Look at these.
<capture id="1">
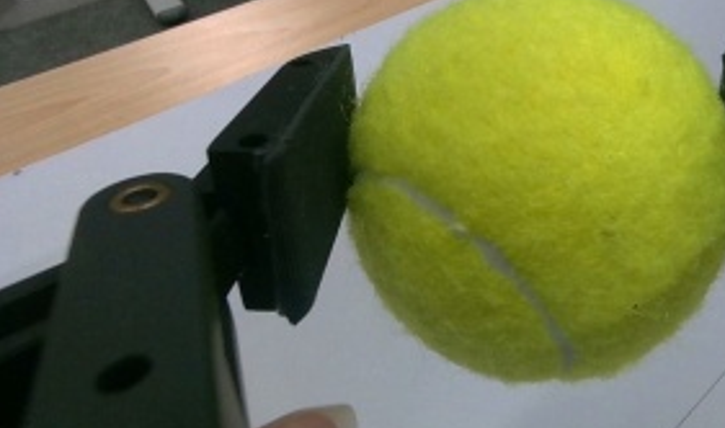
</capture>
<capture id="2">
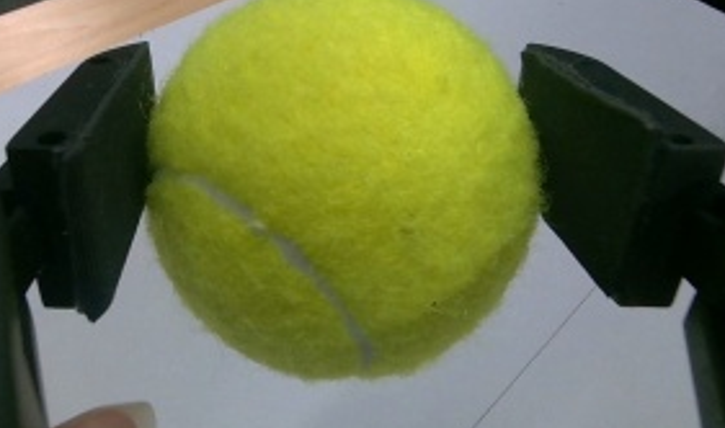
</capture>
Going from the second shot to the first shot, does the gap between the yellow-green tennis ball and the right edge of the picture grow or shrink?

shrink

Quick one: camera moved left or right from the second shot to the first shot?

left

